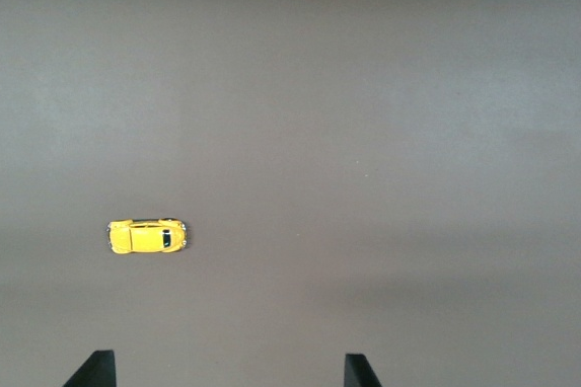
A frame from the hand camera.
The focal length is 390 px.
how far is the hand from the yellow beetle car at the finger tips
Use a full sentence. The distance separating the yellow beetle car from the fingertips is 392 millimeters.
